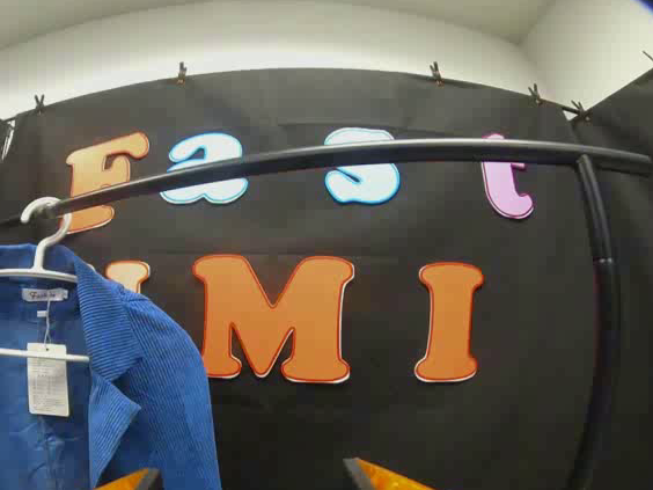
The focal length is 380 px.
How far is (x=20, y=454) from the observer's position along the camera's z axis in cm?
25.7

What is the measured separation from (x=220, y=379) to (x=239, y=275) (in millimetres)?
280

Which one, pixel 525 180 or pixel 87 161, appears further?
pixel 525 180

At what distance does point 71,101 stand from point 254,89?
0.588 m

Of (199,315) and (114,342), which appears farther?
(199,315)

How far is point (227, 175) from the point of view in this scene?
29.7cm

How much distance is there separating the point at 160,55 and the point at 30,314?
4.002ft

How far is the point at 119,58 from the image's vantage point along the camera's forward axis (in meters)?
1.076

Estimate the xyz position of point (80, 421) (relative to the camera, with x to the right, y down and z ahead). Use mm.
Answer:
(-278, 224, 313)

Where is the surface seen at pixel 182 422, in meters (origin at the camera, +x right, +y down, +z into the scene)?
(-0.152, 0.218, 0.340)

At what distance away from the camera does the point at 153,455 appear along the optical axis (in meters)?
0.318

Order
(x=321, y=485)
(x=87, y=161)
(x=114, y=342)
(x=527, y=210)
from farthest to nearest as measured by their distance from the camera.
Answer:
(x=527, y=210)
(x=87, y=161)
(x=321, y=485)
(x=114, y=342)

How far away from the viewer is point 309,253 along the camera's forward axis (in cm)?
88.6

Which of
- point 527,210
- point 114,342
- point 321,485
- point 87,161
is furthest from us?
point 527,210

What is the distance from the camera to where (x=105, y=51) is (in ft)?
3.577

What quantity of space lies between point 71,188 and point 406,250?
0.900 meters

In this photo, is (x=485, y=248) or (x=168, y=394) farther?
(x=485, y=248)

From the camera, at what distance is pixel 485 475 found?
746mm

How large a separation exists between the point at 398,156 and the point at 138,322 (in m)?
0.314

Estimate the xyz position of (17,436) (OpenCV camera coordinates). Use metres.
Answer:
(-0.351, 0.241, 0.263)

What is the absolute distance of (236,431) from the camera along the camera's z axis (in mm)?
734

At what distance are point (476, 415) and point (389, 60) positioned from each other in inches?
53.17

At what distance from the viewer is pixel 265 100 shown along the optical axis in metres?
1.053
